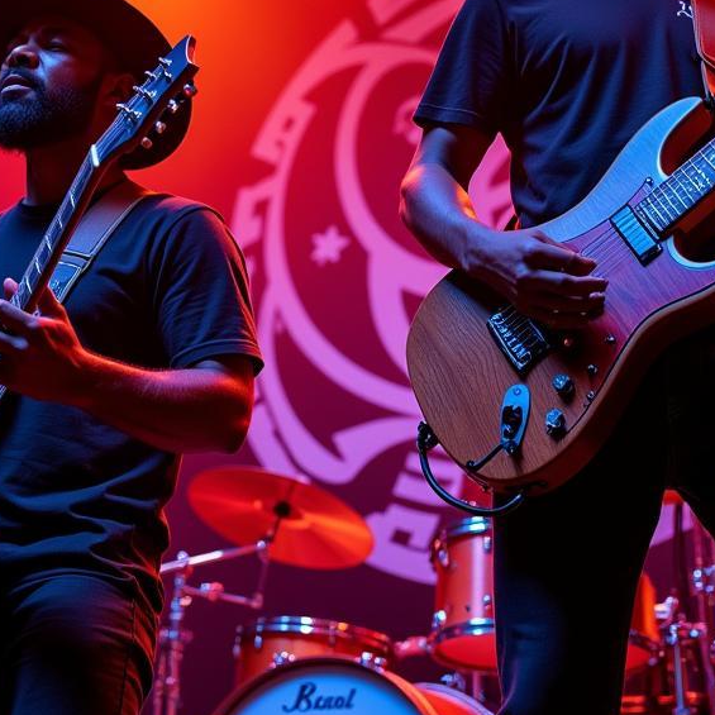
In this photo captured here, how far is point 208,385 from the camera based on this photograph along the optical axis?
2.53 metres

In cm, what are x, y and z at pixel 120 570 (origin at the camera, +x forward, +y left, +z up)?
(246, 42, -37)

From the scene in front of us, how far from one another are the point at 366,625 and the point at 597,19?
13.0 ft

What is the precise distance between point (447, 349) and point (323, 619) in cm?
348

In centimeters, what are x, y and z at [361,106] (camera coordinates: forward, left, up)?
(664, -2, 122)

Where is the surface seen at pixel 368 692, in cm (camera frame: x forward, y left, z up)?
(481, -4, -114)

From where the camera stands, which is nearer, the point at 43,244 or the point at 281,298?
the point at 43,244

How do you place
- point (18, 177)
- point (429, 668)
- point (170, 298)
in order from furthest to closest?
point (18, 177) > point (429, 668) > point (170, 298)

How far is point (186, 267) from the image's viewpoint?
8.98ft

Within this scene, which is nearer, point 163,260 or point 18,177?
point 163,260

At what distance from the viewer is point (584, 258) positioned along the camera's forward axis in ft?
7.32

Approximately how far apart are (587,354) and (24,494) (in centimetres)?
106

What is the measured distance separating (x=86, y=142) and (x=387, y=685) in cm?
240

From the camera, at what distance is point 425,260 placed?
21.0 ft

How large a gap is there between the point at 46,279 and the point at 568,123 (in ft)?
3.27

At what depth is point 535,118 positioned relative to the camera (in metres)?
2.58

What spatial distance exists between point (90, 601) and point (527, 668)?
74cm

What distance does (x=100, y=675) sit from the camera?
2.33 metres

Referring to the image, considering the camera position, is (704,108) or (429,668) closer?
(704,108)

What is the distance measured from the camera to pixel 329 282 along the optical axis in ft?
21.3

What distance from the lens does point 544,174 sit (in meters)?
2.52

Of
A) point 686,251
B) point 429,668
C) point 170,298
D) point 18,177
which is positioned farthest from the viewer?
point 18,177

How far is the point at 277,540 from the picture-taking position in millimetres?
5768
